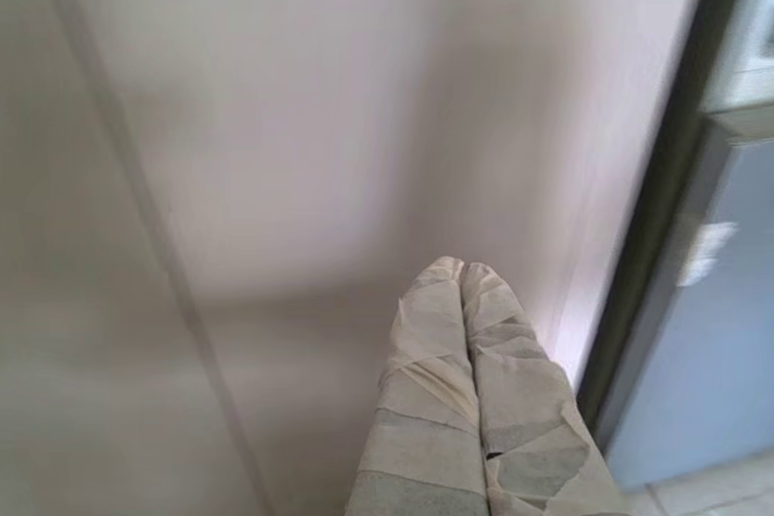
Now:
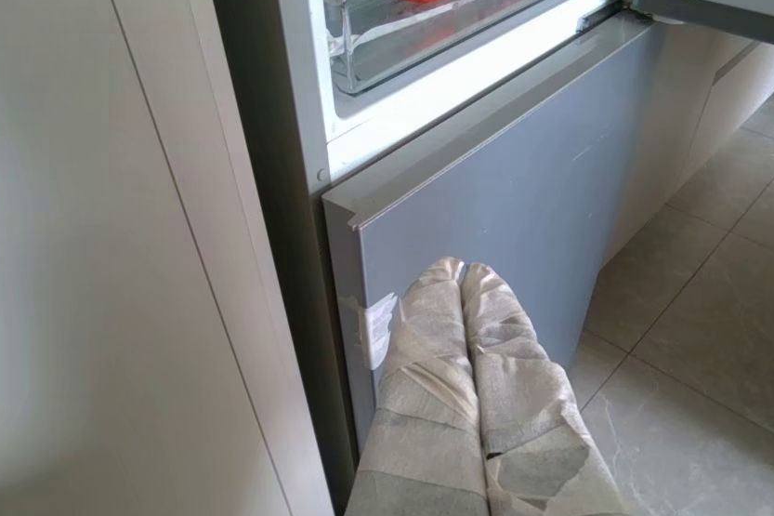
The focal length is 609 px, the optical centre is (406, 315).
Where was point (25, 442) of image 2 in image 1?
[294, 275]
